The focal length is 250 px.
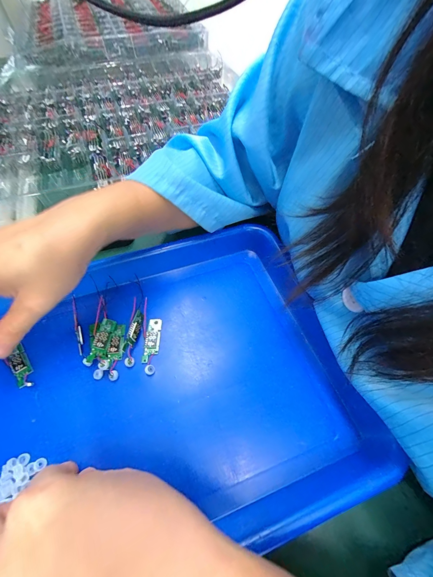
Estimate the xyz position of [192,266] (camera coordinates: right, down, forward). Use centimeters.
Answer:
(-2.7, -2.5, 28.4)

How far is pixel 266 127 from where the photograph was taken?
0.217 m

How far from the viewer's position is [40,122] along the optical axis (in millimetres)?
394

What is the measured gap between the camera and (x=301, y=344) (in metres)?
0.232

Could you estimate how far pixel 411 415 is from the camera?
0.446 ft

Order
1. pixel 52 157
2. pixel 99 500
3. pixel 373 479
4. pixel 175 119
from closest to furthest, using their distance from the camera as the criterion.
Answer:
1. pixel 99 500
2. pixel 373 479
3. pixel 52 157
4. pixel 175 119

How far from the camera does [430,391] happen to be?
0.128m

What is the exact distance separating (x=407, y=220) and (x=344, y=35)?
11.1 centimetres

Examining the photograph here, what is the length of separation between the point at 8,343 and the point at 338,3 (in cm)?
29.7

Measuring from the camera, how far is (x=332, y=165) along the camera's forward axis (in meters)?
0.174

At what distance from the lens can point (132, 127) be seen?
426 mm

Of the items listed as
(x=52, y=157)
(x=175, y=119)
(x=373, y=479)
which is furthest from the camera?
(x=175, y=119)

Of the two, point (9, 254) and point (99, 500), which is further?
point (9, 254)

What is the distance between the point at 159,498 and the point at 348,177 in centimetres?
20.9

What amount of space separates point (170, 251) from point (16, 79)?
52.9cm

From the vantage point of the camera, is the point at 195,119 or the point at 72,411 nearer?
the point at 72,411

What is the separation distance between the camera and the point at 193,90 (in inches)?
19.85

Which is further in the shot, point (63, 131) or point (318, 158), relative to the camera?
point (63, 131)

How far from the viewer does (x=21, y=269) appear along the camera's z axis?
15.9 cm

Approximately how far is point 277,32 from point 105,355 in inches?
11.77

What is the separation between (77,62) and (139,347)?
2.030ft

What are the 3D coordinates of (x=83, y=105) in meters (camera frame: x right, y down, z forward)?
(-0.243, -0.336, 0.465)

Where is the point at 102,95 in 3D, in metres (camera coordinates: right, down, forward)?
(-0.209, -0.355, 0.467)
